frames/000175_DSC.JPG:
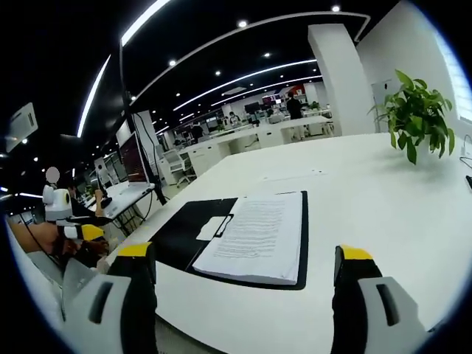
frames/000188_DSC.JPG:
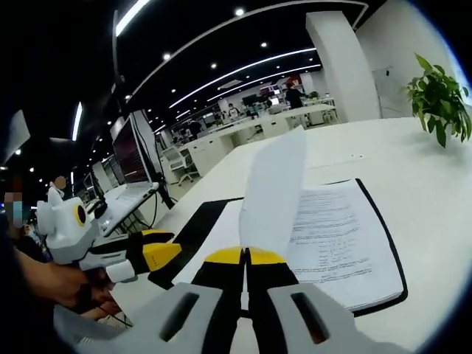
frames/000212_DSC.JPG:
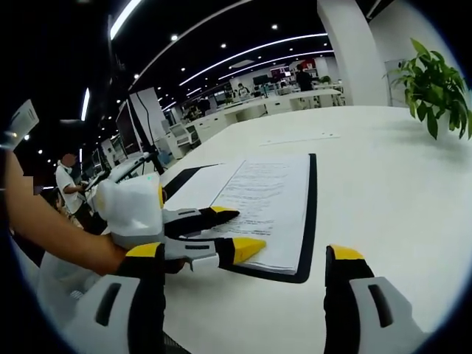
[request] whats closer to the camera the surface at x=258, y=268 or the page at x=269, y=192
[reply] The surface at x=258, y=268.
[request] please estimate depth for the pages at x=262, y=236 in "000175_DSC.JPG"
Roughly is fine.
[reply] 0.33 metres.
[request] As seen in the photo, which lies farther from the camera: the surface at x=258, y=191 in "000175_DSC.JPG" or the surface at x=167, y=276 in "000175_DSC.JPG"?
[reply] The surface at x=258, y=191 in "000175_DSC.JPG".
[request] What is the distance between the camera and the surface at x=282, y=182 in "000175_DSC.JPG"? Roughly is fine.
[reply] 0.56 metres.
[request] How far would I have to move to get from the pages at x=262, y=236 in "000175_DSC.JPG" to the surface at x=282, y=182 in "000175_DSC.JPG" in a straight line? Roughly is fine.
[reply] 0.28 metres.
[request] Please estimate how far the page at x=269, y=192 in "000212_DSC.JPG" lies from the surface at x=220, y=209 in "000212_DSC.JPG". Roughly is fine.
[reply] 0.10 metres.
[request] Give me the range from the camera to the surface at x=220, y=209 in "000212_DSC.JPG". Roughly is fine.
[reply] 0.24 metres.
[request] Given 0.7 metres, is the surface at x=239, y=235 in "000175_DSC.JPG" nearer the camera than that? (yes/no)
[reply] Yes.
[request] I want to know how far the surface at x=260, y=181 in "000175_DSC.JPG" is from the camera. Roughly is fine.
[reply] 0.63 metres.
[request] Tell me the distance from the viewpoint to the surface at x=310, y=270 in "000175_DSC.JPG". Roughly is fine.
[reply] 0.22 metres.
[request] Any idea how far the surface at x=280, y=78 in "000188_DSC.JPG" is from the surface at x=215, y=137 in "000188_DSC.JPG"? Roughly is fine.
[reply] 5.16 metres.
